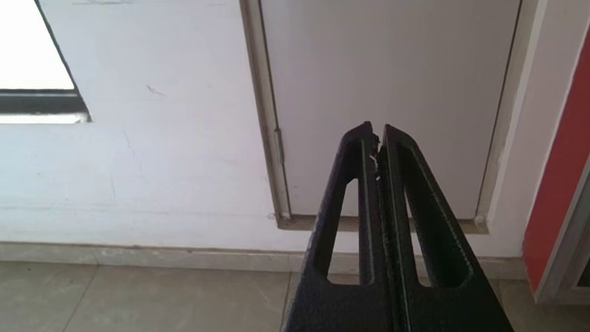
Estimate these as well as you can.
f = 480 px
**which one is more distant the point at (502, 224) or the point at (53, 242)
Answer in JSON.**
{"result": "point at (53, 242)"}

**Would the point at (7, 331) be more than 2.4ft from the camera in this shot? Answer in JSON.**
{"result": true}

**Given the point at (24, 273) and the point at (135, 68), return the one farther from the camera. Answer in JSON.**
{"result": "point at (24, 273)"}

**Next, the distance between the point at (178, 82) and the point at (24, 273). (Unit: feet) Answer in JSON.**
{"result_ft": 3.0}

**please estimate depth for the point at (178, 82)
(Unit: feet) Answer in JSON.**
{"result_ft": 3.5}

**Find the distance between the point at (172, 147) and the camera. (Unit: feet) Answer in JSON.**
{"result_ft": 3.9}

**Estimate how far the point at (7, 331) lies from the point at (172, 147) in the physical scene. (Unit: feet) Answer in JSON.**
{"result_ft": 2.4}

